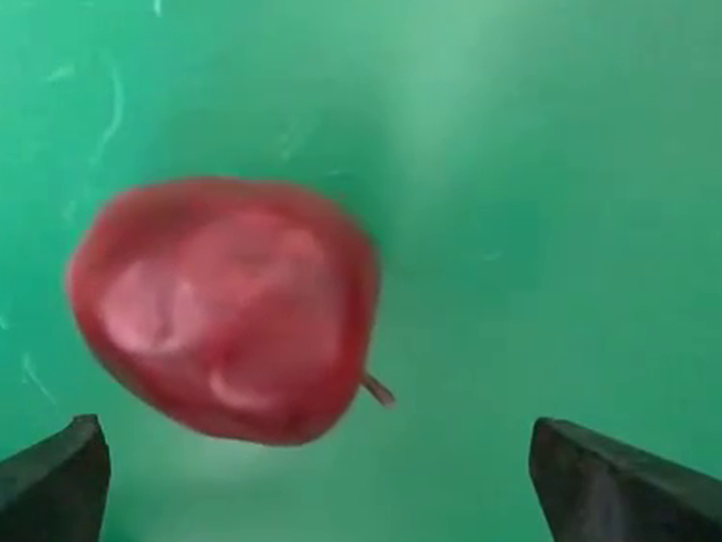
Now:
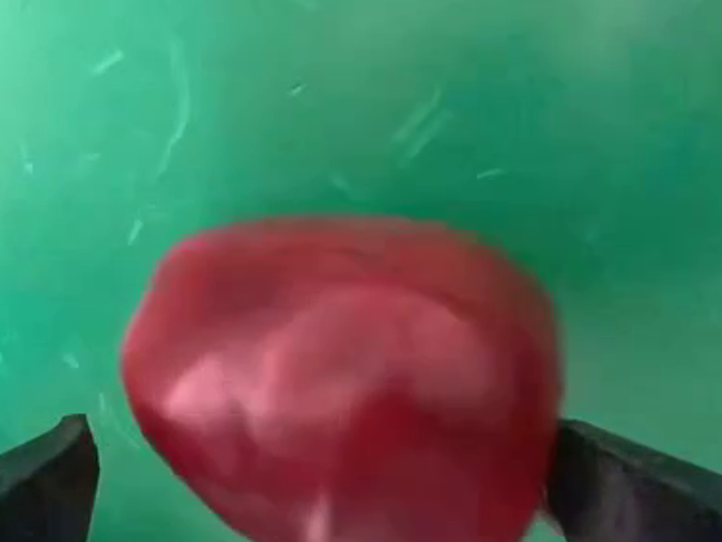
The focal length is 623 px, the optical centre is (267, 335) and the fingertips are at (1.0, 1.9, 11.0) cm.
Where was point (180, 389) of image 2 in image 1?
[116, 290]
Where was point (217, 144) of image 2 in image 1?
[142, 141]
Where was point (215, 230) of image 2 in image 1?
[144, 192]
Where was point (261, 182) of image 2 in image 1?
[176, 172]
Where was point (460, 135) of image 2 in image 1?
[319, 143]
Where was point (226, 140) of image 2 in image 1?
[150, 138]
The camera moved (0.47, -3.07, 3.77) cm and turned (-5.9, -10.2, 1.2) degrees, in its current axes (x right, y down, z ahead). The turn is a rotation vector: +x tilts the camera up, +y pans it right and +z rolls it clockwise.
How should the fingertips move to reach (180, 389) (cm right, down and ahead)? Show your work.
Same point in image 1: (116, 290)
Lens distortion: small
With the camera's turn undone = (116, 290) rotated by (5.9, 10.2, -1.2) degrees = (227, 229)
Shift in y = 229 - 389 = -160 px
Pixels from centre = 229 - 335 = -106 px
Depth = (focal length * move down - pixels from centre * move ahead) / shift = (623 * (-3.07) - (-106) * 3.77) / (-160) = (-1912.61 - (-399.62)) / (-160) = -1512.99 / (-160) = 9.5 cm
Right of the camera = (x - centre x) * depth / focal length = (180 - 267) * 9.5 / 623 = -1.3 cm
Down from the camera = (y - centre y) * depth / focal length = (389 - 335) * 9.5 / 623 = 0.8 cm
From the fingertips = (right, down, depth) - fingertips = (-1.3, 0.8, 9.5) - (1.0, 1.9, 11.0) = (-2.3, -1.1, -1.5) cm
Is that point where the fingertips would close? maybe
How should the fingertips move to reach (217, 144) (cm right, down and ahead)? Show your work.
Same point in image 1: (142, 141)
Lens distortion: small
With the camera's turn undone = (142, 141) rotated by (5.9, 10.2, -1.2) degrees = (247, 74)
Shift in y = 74 - 144 = -70 px
Pixels from centre = 74 - 335 = -261 px
Depth = (focal length * move down - pixels from centre * move ahead) / shift = (623 * (-3.07) - (-261) * 3.77) / (-70) = (-1912.61 - (-983.97)) / (-70) = -928.64 / (-70) = 13.3 cm
Right of the camera = (x - centre x) * depth / focal length = (217 - 267) * 13.3 / 623 = -1.1 cm
Down from the camera = (y - centre y) * depth / focal length = (144 - 335) * 13.3 / 623 = -4.1 cm
From the fingertips = (right, down, depth) - fingertips = (-1.1, -4.1, 13.3) - (1.0, 1.9, 11.0) = (-2.1, -6.0, 2.3) cm
Is that point where the fingertips would close? no
